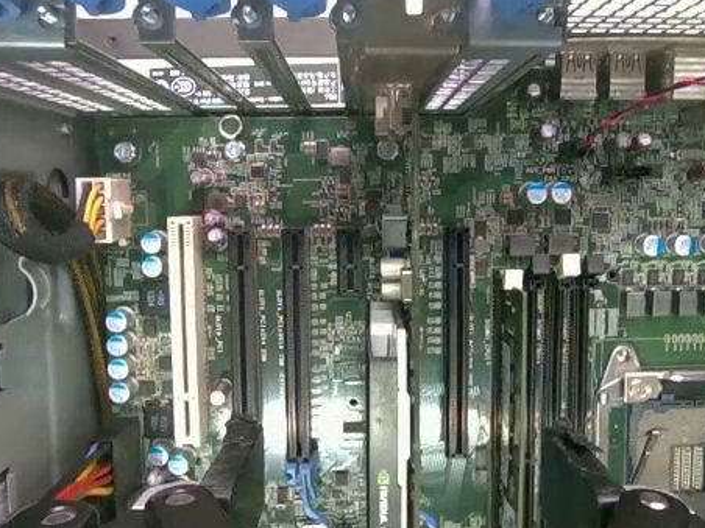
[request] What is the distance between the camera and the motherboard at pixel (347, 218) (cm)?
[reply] 23.7 cm
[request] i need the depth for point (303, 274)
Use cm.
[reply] 23.7 cm
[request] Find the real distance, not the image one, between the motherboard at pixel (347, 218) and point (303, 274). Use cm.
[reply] 2.7 cm
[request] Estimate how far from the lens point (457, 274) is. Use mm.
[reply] 235 mm
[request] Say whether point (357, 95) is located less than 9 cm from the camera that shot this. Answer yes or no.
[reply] no
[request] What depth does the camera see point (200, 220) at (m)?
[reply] 0.232 m
